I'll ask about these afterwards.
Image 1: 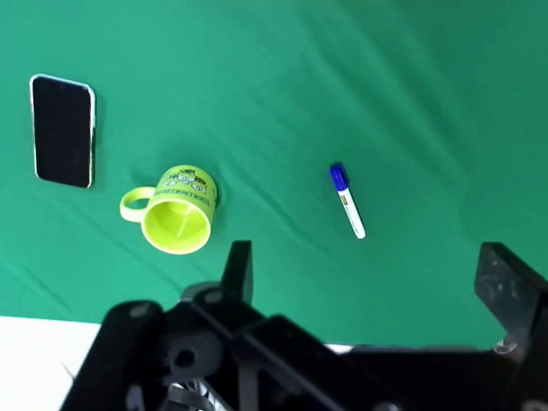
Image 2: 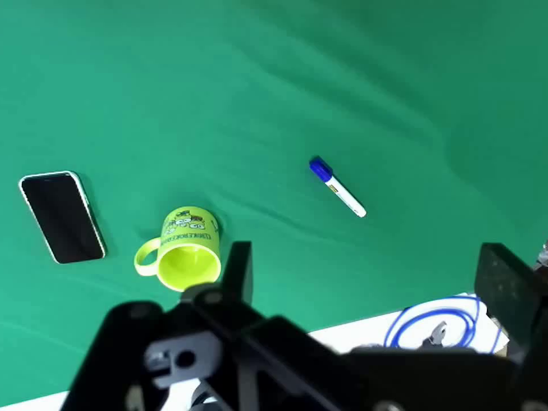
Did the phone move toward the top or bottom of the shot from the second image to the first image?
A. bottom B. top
B.
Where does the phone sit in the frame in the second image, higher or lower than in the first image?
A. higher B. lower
B.
